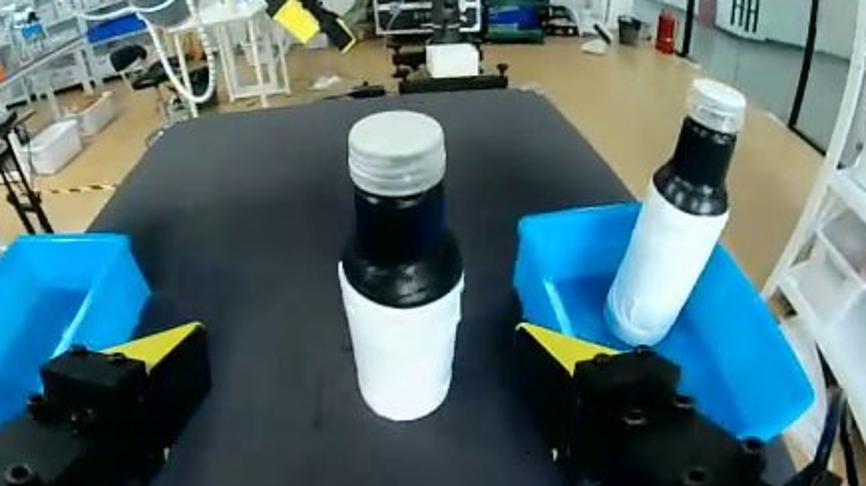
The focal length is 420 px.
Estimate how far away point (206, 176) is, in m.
0.541
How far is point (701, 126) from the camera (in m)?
0.189
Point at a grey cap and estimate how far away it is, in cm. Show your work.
Position in the image: (395, 146)
Opposite edges: (349, 153), (444, 153)
Apparent span = 444 − 349 = 95 px
Real span ≈ 3.8 cm
Depth = focal length × real span ÷ apparent span = 420 × 3.8 ÷ 95 = 16.8 cm
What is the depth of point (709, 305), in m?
0.255
